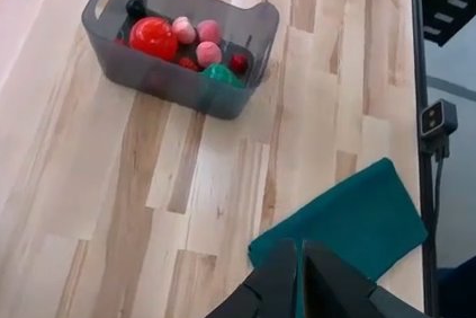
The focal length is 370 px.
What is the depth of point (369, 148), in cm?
52.2
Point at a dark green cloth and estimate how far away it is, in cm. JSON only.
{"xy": [362, 219], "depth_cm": 46.9}
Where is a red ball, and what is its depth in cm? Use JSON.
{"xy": [152, 38], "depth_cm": 42.5}
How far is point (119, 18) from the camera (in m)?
0.458
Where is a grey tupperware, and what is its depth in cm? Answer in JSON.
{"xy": [132, 68], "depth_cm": 40.2}
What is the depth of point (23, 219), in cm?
36.3
